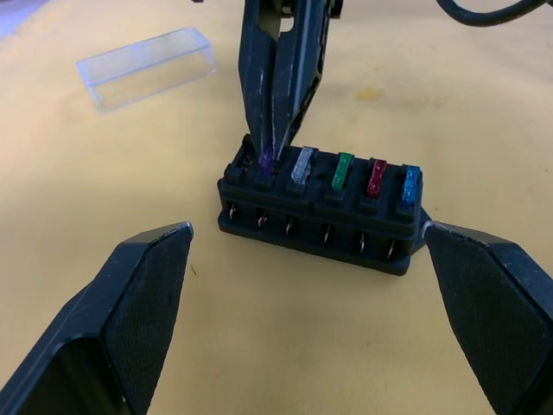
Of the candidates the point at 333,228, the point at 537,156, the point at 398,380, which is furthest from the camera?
the point at 537,156

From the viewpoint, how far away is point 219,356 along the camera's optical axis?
0.452ft

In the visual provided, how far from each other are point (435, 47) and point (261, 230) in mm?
232

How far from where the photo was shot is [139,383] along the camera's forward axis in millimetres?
67

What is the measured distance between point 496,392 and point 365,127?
0.178m

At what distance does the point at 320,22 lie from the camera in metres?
0.136

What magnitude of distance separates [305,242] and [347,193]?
0.031 metres

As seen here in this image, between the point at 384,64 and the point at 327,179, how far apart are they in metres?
0.162

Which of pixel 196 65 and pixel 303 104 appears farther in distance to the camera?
pixel 196 65

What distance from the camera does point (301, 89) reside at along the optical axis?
141 mm

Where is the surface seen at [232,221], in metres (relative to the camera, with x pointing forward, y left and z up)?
(0.173, 0.023, -0.007)

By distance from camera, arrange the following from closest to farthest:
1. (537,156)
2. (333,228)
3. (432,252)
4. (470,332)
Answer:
(470,332)
(432,252)
(333,228)
(537,156)

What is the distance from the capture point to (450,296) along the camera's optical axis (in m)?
0.089

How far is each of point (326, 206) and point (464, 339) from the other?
0.264 feet

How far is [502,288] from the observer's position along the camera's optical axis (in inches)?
2.66

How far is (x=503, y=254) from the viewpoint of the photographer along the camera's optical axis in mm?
72

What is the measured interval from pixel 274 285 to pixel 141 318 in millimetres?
98

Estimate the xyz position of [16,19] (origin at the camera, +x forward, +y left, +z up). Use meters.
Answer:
(0.366, 0.281, 0.203)

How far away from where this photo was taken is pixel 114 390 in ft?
0.201

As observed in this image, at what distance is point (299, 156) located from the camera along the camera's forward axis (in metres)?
0.167

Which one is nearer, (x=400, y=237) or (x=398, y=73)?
(x=400, y=237)

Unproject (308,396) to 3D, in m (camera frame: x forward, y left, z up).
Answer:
(0.127, -0.012, -0.071)
